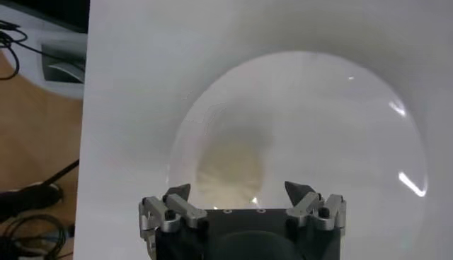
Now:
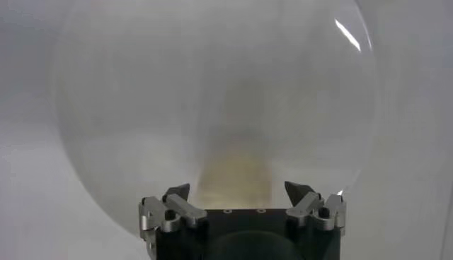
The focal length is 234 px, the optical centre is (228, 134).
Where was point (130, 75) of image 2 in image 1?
[220, 158]
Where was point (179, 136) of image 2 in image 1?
[252, 204]
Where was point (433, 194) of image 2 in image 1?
out of view
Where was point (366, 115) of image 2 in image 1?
[415, 199]
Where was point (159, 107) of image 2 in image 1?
[239, 182]
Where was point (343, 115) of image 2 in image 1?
[393, 196]
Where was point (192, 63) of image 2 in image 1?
[266, 149]
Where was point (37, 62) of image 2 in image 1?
[156, 146]
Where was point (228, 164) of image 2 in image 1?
hidden
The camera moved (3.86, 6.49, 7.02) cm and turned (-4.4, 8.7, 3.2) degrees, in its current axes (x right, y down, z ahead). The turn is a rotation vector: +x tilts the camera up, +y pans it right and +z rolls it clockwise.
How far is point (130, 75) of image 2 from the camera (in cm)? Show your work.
Match in image 1: (220, 158)
Lens distortion: small
With the camera's turn undone = (220, 158) rotated by (4.4, -8.7, -3.2) degrees = (185, 142)
Parallax in y = 142 - 75 = 67 px
Pixels from centre = 142 - 134 = 8 px
Depth = (focal length * move down - pixels from centre * move ahead) / parallax = (234 * 6.49 - 8 * 7.02) / 67 = (1518.66 - 56.16) / 67 = 1462.5 / 67 = 21.8 cm
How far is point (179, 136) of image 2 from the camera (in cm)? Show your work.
Match in image 1: (252, 204)
Lens distortion: small
With the camera's turn undone = (252, 204) rotated by (4.4, -8.7, -3.2) degrees = (220, 184)
Parallax in y = 184 - 136 = 48 px
Pixels from centre = 184 - 134 = 50 px
Depth = (focal length * move down - pixels from centre * move ahead) / parallax = (234 * 6.49 - 50 * 7.02) / 48 = (1518.66 - 351) / 48 = 1167.66 / 48 = 24.3 cm
